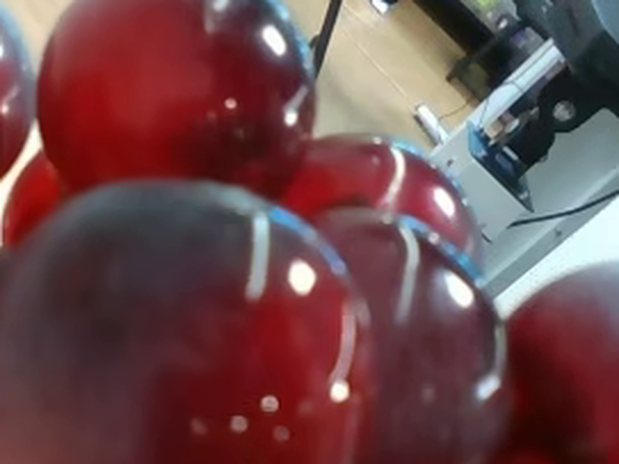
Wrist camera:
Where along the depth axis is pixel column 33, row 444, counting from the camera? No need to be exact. 71mm.
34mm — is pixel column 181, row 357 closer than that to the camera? No.
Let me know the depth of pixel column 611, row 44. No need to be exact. 902mm.
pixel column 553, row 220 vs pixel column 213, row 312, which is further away Pixel column 553, row 220.
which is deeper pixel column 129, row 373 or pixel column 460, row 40 Pixel column 460, row 40.
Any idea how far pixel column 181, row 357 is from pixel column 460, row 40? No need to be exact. 4704mm.
